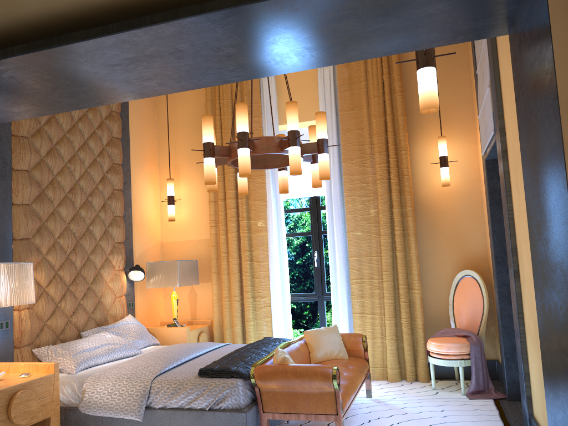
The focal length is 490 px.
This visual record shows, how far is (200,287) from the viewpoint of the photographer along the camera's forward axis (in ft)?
20.2

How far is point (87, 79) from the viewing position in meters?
2.02

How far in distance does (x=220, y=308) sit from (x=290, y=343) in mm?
1758

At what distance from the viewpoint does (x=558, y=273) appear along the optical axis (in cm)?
139

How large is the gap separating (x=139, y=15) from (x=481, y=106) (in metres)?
3.38

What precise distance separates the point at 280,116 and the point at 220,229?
61.6 inches

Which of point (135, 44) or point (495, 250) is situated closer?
point (135, 44)

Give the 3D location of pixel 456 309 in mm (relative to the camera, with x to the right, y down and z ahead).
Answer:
(1788, 892, 5107)

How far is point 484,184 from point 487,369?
191 cm

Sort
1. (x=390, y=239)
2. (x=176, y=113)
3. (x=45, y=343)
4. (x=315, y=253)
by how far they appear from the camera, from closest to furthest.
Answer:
(x=45, y=343) → (x=390, y=239) → (x=315, y=253) → (x=176, y=113)

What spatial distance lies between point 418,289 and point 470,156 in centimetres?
155

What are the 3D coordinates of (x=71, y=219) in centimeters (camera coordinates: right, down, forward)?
(-204, -3, 471)

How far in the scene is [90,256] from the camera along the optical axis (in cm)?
492

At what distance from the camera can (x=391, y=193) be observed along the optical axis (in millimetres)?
5372

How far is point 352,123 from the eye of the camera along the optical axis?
5.57 metres

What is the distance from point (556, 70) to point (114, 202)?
15.7 ft

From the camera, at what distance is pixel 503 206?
3590 mm

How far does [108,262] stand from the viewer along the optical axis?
5164 mm

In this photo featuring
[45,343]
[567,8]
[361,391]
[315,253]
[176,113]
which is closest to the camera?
[567,8]

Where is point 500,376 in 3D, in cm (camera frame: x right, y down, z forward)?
(215, 152, 488)

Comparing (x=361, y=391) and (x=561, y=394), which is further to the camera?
(x=361, y=391)

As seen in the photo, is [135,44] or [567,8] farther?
[135,44]

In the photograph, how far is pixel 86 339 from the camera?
14.5ft
